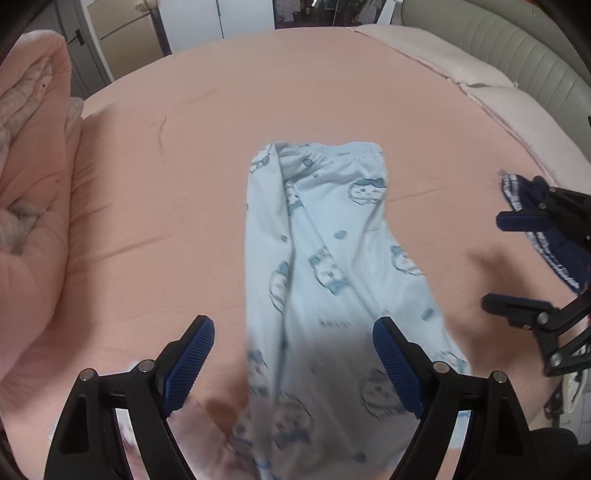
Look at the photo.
Tell me how far into the scene pixel (340, 274) sits, measured from the camera. Report lengths in centimeters.

18.1 cm.

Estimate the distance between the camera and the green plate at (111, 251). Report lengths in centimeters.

The camera can't see the green plate from here.

Depth check: is pixel (446, 280) in front of pixel (161, 208) from the camera's point of view? True or false?

True.

Determine whether the bed at (334, 90) is located at a distance greater than 60 cm from the camera. True or false?

False.

